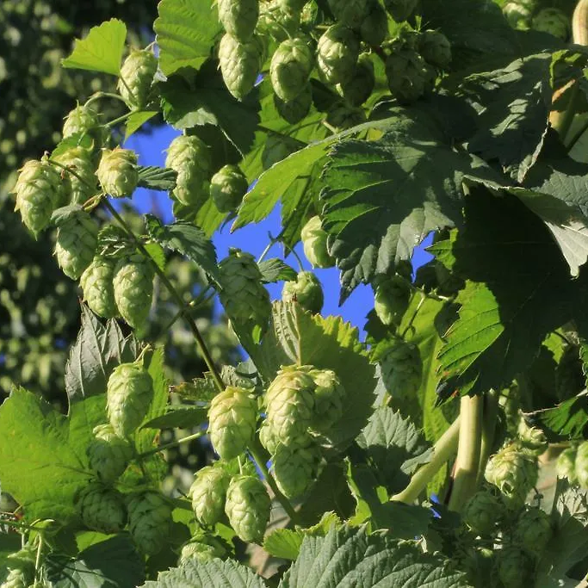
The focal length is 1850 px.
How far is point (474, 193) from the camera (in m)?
0.925
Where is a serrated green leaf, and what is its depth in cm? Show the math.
Location: (99, 48)
Edge pixels: (69, 68), (126, 29)
Size in the image = sqrt((126 - 69)^2 + (68 - 29)^2) = 69 px
Physical size ≈ 3.8 cm
Distance from the camera = focal length * physical size / size in the image = 1850 * 3.8 / 69 = 101.9 cm
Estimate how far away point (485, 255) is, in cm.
92.0
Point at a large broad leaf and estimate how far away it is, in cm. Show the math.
Location: (391, 197)
Edge pixels: (333, 254), (446, 143)
Size in the image = sqrt((446 - 333)^2 + (254 - 143)^2) = 158 px
Physical size ≈ 7.6 cm
Distance from the camera = focal length * physical size / size in the image = 1850 * 7.6 / 158 = 89.0 cm
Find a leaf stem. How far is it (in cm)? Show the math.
Location: (173, 294)
Edge pixels: (106, 198), (223, 389)
Size in the image = sqrt((223 - 106)^2 + (389 - 198)^2) = 224 px
Physical size ≈ 11.0 cm
Distance from the camera = focal length * physical size / size in the image = 1850 * 11.0 / 224 = 90.8 cm
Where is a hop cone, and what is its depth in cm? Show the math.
Location: (134, 290)
Edge pixels: (133, 254), (135, 329)
Size in the image = sqrt((135 - 133)^2 + (329 - 254)^2) = 75 px
Physical size ≈ 3.6 cm
Distance from the camera = focal length * physical size / size in the image = 1850 * 3.6 / 75 = 88.8 cm
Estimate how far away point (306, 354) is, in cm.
92.5
